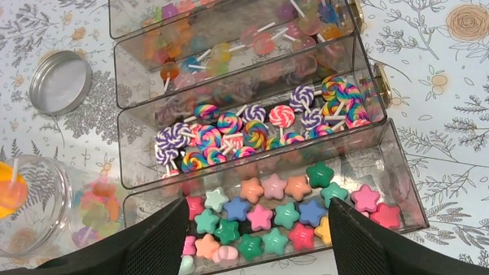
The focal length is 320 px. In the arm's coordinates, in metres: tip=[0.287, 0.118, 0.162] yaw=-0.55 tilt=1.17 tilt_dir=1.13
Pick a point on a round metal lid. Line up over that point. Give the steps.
Round metal lid: at (62, 79)
Where the gripper would land: (299, 229)
Gap right in the picture ≈ -0.304 m
Gap up in the picture ≈ 0.196 m
Picture right, in the arm's axes = (cos(yaw), sin(yaw)) = (cos(-0.55), sin(-0.55)) = (0.853, -0.523)
Picture up, in the arm's axes = (-sin(yaw), cos(yaw)) = (0.523, 0.853)
Move = gap right · picture right + gap up · picture up = -0.304 · (0.853, -0.523) + 0.196 · (0.523, 0.853) = (-0.157, 0.326) m
Goal = tip + move = (0.287, 0.118) + (-0.157, 0.326) = (0.130, 0.444) m
Length of the move = √((-0.157)² + 0.326²) = 0.362 m
Lined up to begin with (within 0.02 m)? 0.362 ≥ 0.02, so no
